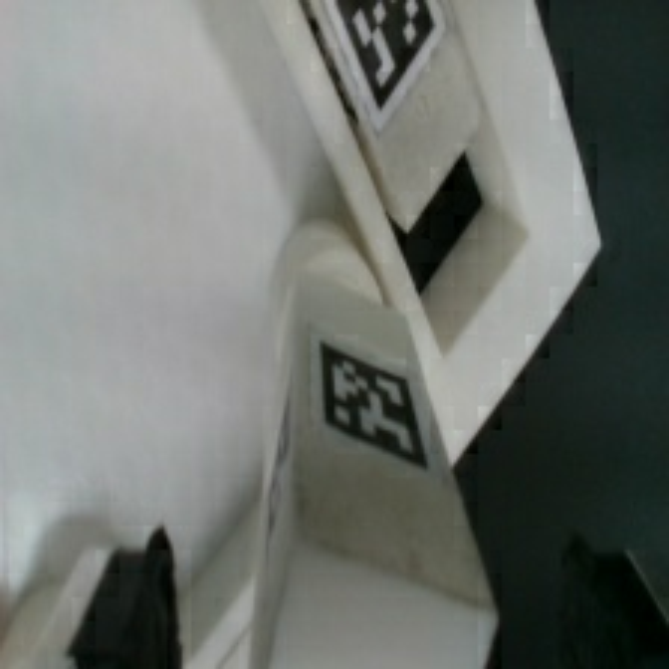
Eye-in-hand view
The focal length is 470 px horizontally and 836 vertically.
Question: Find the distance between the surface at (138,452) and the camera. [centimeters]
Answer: 16

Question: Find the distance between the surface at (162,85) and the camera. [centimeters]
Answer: 14

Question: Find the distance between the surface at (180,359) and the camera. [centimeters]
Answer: 16

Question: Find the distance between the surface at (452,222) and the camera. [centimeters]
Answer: 17

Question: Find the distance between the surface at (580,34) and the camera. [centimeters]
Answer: 17

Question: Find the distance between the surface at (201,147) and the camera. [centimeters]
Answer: 15

